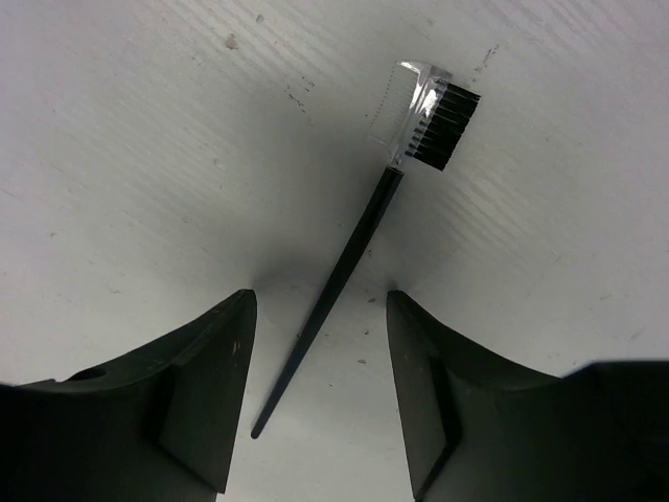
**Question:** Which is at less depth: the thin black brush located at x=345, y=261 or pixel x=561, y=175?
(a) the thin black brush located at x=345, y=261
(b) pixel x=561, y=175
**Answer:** b

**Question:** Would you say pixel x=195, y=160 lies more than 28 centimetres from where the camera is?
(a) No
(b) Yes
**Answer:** a

